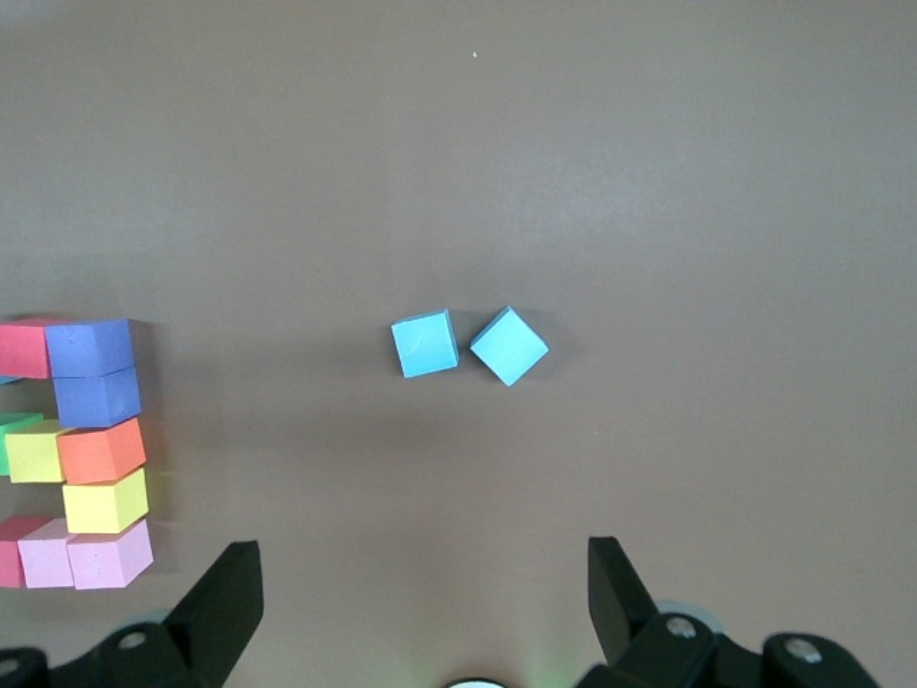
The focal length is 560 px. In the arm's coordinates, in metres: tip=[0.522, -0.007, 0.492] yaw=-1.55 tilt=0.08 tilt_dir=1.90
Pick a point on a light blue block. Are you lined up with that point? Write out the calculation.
Light blue block: at (507, 344)
Spot straight below the gripper: (481, 343)
Gap right in the image: about 0.029 m
Gap up in the image: about -0.001 m
Image right, in the arm's axes = (cos(yaw), sin(yaw)) = (cos(-1.55), sin(-1.55)) = (0.021, -1.000)
Image up, in the arm's axes = (-sin(yaw), cos(yaw)) = (1.000, 0.021)
Move = gap right * image right + gap up * image up = 0.029 * (0.021, -1.000) + (-0.001) * (1.000, 0.021) = (0.000, -0.029) m
Target = tip + move = (0.522, -0.007) + (0.000, -0.029) = (0.522, -0.036) m
Length of the move = sqrt(0.000^2 + (-0.029)^2) = 0.029 m
Lined up (within 0.02 m)? 0.029 >= 0.02, so no
